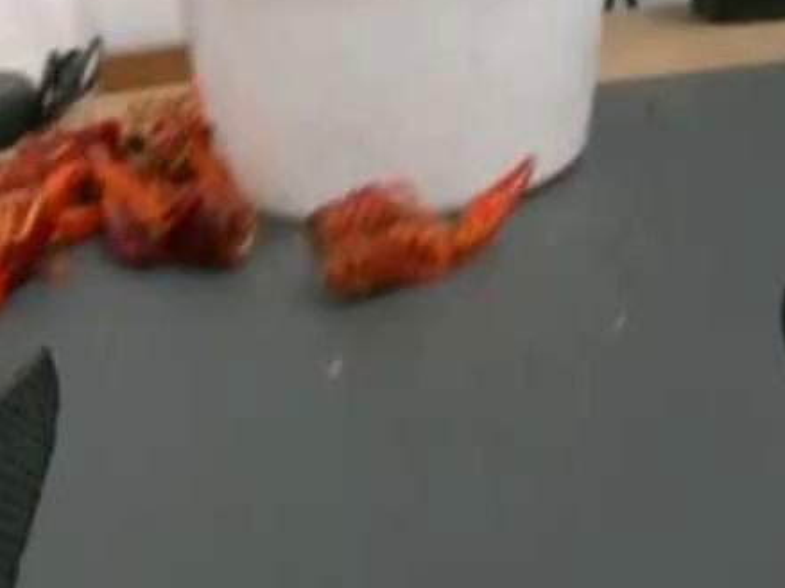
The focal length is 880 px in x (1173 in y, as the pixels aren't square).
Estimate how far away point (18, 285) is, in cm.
36.2
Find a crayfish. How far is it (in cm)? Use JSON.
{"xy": [142, 181], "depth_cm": 40.3}
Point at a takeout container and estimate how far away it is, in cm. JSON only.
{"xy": [411, 42], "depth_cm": 33.6}
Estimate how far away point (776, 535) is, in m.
0.19
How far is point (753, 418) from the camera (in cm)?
22.8
